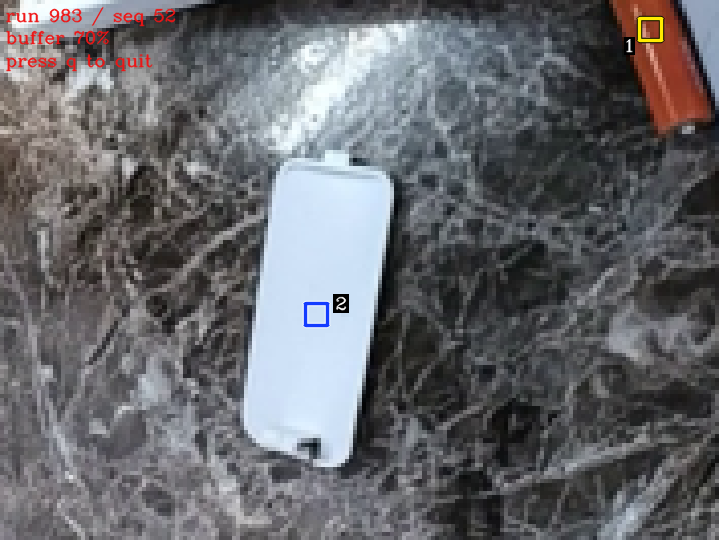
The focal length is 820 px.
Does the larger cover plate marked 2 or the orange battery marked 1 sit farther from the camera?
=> The larger cover plate.
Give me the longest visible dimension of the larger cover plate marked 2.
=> 6.2 cm.
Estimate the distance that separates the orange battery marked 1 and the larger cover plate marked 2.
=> 8.3 cm.
